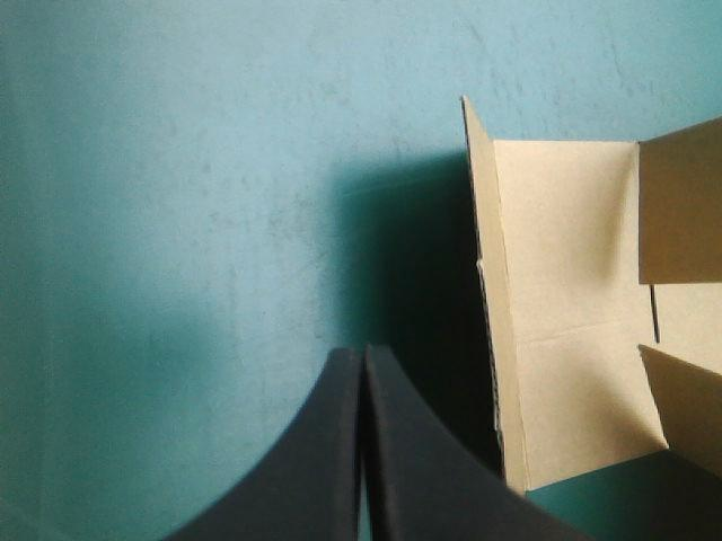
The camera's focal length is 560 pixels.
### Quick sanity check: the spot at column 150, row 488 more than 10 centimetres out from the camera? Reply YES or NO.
YES

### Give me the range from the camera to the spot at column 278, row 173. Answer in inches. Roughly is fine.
The camera is 10 inches from the spot at column 278, row 173.

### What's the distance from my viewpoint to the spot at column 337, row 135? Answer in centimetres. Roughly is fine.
Around 27 centimetres.

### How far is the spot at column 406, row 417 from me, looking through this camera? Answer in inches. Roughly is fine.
I'd estimate 3 inches.

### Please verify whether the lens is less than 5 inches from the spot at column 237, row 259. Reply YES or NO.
NO

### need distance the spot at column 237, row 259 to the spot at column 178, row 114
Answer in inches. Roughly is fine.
approx 3 inches

